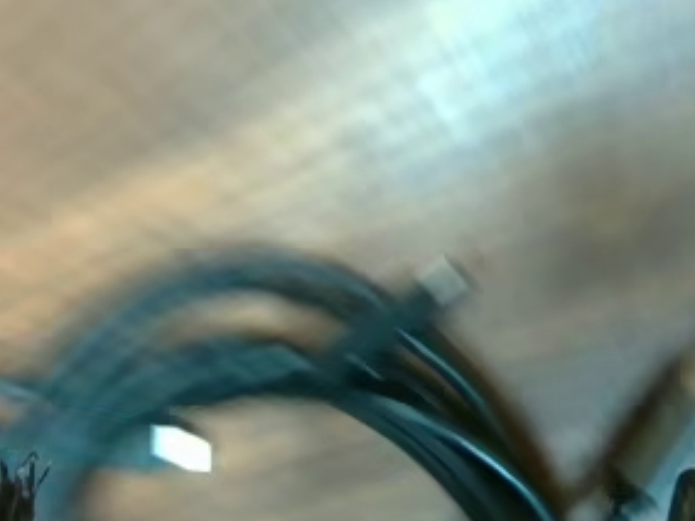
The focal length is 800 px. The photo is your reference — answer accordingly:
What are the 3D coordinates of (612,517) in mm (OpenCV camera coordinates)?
(54, 52, 163)

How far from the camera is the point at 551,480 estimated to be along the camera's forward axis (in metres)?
0.17

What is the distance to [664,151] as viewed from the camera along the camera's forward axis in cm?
15.0

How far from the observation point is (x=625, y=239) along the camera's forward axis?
6.08 inches

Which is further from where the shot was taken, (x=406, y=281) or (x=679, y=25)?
(x=406, y=281)

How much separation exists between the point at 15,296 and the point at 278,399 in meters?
0.07

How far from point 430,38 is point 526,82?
21 mm

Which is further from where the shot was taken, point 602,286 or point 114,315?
point 114,315

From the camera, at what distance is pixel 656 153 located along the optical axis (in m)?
0.15

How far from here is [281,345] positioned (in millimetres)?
178

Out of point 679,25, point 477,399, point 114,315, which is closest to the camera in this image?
point 679,25

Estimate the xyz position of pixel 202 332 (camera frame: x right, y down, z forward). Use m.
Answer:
(-0.033, 0.016, 0.182)

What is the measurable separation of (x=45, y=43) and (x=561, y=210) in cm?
12.2

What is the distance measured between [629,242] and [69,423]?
136 mm

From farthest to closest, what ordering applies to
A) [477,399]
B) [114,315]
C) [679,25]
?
[114,315], [477,399], [679,25]

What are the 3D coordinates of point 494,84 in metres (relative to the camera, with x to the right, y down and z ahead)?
(0.029, -0.035, 0.157)

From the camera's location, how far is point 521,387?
0.16 metres

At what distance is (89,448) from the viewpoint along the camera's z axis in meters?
0.20

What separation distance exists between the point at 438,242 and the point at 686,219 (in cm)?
4.8

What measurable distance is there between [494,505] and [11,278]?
124 millimetres

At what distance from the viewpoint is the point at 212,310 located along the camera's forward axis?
0.18m

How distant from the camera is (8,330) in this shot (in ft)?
0.65
